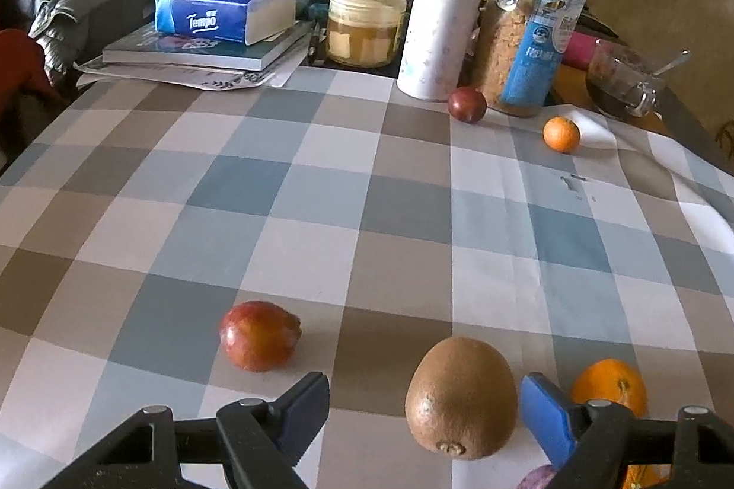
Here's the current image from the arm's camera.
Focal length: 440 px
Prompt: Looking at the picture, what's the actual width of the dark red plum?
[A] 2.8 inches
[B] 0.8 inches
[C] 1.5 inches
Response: [C] 1.5 inches

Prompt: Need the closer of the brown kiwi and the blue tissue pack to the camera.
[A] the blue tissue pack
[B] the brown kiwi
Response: [B] the brown kiwi

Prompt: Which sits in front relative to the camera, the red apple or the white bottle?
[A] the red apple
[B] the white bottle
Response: [A] the red apple

